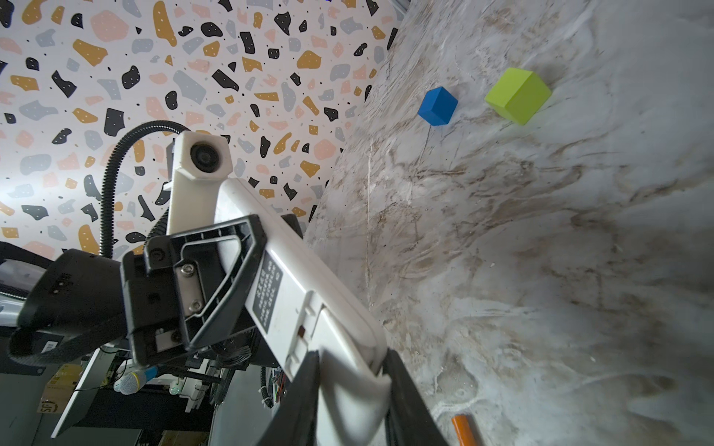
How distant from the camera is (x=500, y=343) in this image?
17.2 centimetres

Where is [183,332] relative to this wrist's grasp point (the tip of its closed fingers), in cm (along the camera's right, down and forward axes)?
(-9.7, 1.1, 5.2)

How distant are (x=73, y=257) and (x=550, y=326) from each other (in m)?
0.331

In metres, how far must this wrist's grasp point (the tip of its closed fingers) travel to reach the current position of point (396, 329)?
0.181

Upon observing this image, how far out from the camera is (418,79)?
42.5 centimetres

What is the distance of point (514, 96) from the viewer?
0.203 meters

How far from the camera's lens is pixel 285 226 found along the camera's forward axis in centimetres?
12.4

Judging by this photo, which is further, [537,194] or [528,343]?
[537,194]

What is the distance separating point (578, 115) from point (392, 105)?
0.335 metres

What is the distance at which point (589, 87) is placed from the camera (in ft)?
0.600

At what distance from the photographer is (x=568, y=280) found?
153 millimetres

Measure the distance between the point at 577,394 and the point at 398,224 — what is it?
0.709 ft

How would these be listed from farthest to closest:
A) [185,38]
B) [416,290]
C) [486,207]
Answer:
[185,38] → [416,290] → [486,207]

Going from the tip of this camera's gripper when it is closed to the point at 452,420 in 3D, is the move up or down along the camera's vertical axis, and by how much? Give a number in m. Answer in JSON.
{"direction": "down", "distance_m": 0.078}

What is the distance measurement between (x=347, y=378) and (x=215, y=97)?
70.1cm

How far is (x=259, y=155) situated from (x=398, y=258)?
518 mm

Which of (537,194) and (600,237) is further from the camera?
(537,194)

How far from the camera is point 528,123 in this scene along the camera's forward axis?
0.216m

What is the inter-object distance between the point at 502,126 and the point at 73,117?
2.673 feet

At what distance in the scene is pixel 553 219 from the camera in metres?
0.172

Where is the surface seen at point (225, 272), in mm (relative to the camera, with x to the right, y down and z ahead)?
(-77, 30, 154)

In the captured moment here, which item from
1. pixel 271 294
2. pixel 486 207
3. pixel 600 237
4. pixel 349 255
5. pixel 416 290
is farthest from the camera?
pixel 349 255

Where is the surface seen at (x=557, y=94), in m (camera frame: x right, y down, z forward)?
(0.166, -0.095, 0.202)

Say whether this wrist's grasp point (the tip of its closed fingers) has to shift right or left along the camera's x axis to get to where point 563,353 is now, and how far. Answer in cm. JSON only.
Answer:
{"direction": "right", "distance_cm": 12.2}

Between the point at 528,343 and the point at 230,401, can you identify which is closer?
the point at 528,343

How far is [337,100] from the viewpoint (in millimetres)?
687

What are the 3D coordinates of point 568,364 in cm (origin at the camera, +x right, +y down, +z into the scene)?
(12.1, 7.5, 13.9)
